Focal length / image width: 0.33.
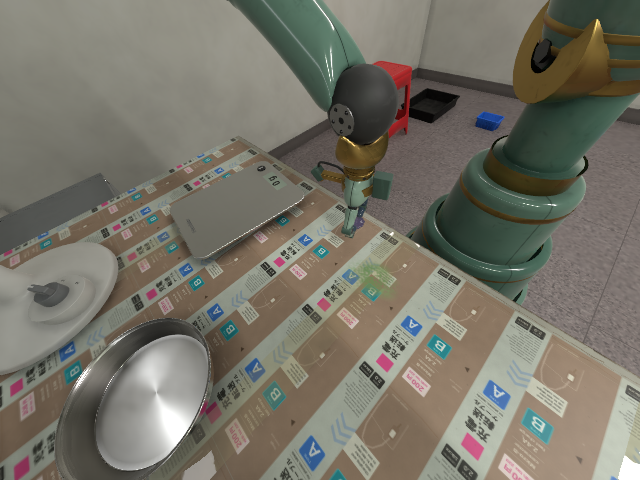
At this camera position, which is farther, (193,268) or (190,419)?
(193,268)

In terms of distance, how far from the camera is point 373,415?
0.794 feet

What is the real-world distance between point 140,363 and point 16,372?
17.9 cm

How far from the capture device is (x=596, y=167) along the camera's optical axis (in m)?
1.44

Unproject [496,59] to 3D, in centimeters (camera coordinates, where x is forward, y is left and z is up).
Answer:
(199.6, -151.7, 155.1)

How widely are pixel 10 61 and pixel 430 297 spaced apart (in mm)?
1489

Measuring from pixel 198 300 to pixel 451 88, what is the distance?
2.91 m

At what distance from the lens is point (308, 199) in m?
0.45

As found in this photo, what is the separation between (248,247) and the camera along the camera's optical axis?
393 millimetres

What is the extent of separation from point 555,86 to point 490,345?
290 millimetres

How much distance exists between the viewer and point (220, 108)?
134.8cm

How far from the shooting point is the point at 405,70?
1496 mm

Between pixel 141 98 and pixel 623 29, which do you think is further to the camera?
pixel 141 98

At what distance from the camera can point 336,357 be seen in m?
0.28

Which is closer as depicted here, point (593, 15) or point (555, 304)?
point (593, 15)

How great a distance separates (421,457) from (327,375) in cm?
11.1

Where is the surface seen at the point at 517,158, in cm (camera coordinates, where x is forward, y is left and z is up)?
(33.5, -28.5, 11.8)

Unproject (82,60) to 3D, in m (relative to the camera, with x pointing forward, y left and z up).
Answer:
(0.911, 0.932, 0.704)

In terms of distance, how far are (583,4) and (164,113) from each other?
58.17 inches

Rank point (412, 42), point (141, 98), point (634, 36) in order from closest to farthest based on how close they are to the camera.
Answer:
point (634, 36)
point (141, 98)
point (412, 42)

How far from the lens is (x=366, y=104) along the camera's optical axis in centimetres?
19.5

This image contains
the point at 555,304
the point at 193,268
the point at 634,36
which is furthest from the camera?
the point at 555,304

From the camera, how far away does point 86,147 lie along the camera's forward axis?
1049 mm
